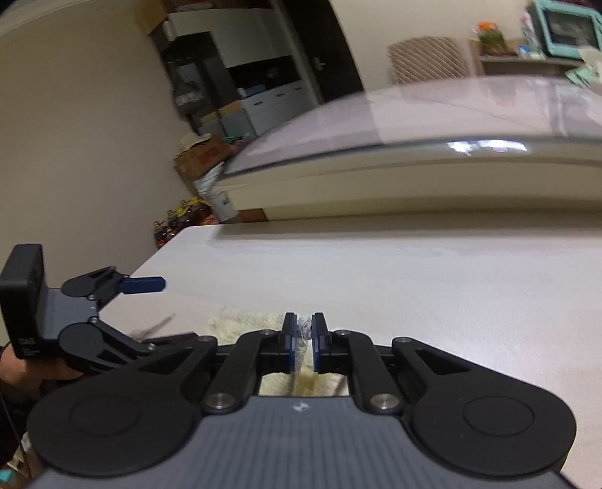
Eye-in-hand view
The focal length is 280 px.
Depth check: which is nearer the camera, point column 205, row 108 or point column 158, row 87? -> point column 158, row 87
Depth check: which is nearer the camera, point column 414, row 176 or point column 499, row 177? -> point column 499, row 177
Depth check: which is nearer the camera, point column 109, row 280 or point column 245, row 278? -> point column 109, row 280
Depth reading at point column 73, row 159 in cm? Roughly is fine. Number only. -> 140
Compute the norm of the vector from point column 245, row 278 to point column 205, row 108. Report lengths in cm. Roughly is fine. Number only. -> 256
